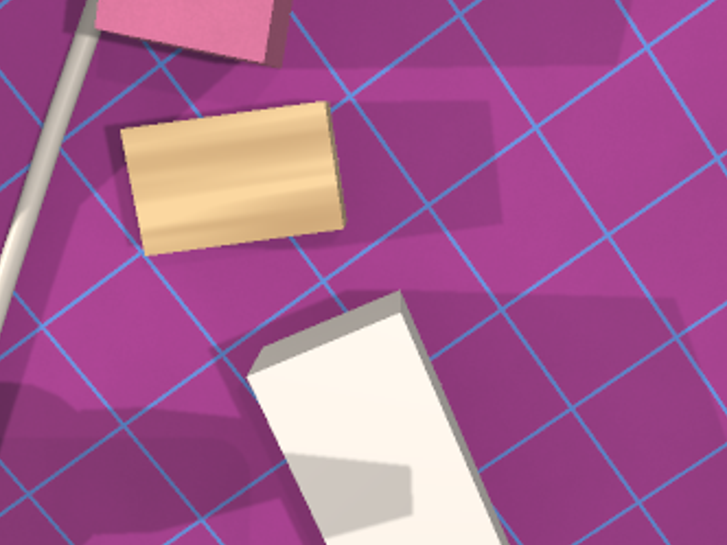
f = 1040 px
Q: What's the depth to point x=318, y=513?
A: around 22.2 cm
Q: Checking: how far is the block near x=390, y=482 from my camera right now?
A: around 22.1 cm
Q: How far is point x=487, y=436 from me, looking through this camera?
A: around 24.7 cm
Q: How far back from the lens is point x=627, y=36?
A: around 23.2 cm
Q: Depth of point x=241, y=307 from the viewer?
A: around 24.4 cm
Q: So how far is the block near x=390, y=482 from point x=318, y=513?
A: around 1.7 cm
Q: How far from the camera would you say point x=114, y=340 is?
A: around 24.6 cm
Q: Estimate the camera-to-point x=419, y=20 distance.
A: around 23.3 cm
